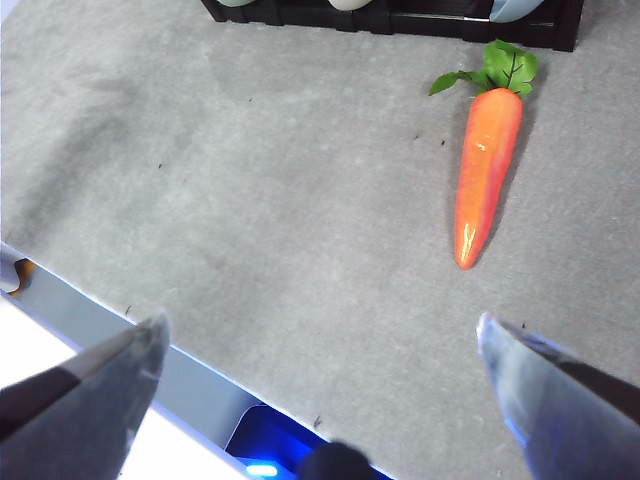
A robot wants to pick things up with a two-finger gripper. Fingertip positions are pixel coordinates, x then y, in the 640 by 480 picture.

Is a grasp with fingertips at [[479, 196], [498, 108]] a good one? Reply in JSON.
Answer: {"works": false, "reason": "finger_hits_object"}

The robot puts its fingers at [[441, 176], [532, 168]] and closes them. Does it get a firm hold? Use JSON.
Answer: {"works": true}

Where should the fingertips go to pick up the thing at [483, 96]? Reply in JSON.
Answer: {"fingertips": [[445, 182], [518, 189]]}

